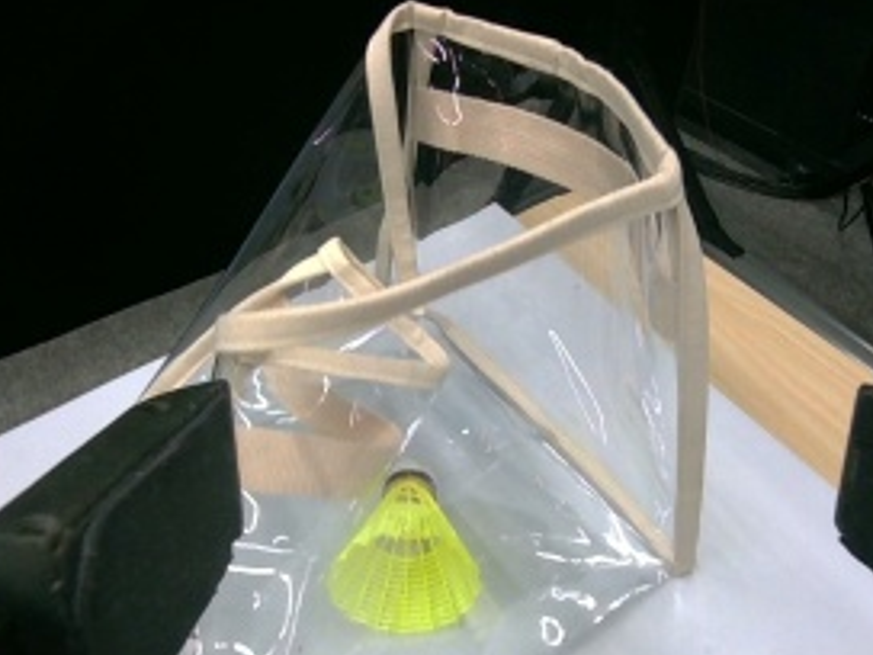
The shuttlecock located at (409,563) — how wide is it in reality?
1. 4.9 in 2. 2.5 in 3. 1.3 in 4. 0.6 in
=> 2
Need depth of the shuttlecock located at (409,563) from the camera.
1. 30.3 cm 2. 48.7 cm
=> 1
